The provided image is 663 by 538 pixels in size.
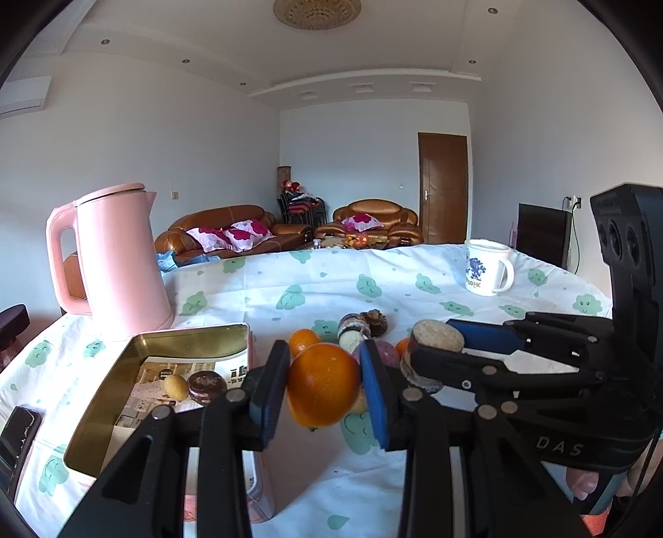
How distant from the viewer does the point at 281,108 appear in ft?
13.18

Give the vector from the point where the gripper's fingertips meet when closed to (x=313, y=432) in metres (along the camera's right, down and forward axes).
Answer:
(-0.009, 0.087, 0.050)

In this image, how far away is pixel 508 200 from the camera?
2372 mm

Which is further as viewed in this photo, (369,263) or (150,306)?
(369,263)

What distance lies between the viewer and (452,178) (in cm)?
370.7

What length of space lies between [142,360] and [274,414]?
263mm

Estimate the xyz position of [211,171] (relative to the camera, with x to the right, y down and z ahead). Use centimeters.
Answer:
(-151.9, -150.1, 294.7)

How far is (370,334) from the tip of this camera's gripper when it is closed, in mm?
161

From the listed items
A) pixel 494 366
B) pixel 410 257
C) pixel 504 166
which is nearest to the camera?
pixel 494 366

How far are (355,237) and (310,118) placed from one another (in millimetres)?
3234

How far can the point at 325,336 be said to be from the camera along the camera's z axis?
0.32 m

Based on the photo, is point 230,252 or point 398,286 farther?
point 230,252

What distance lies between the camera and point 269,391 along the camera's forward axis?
0.08 m

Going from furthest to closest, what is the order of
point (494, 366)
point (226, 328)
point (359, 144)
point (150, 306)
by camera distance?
point (359, 144) → point (150, 306) → point (226, 328) → point (494, 366)

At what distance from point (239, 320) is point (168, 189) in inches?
110.79

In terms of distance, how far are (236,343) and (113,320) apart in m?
0.20

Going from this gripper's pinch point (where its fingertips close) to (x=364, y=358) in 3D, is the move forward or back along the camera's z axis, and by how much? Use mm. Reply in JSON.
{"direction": "back", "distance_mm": 24}

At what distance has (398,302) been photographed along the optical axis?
406 mm

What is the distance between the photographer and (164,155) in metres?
2.18

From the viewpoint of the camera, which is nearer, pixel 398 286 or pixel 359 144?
pixel 398 286

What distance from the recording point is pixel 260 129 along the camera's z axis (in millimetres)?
3782

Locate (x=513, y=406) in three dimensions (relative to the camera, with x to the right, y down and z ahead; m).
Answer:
(0.069, 0.045, 0.065)

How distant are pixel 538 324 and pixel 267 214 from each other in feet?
13.00

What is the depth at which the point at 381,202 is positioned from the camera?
152.80 inches

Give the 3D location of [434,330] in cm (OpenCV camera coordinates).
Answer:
(6.8, 2.9, 14.4)

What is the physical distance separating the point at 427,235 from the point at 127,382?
453.0 centimetres

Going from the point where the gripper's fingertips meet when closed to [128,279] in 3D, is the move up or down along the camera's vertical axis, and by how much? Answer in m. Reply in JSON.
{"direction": "up", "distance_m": 0.039}
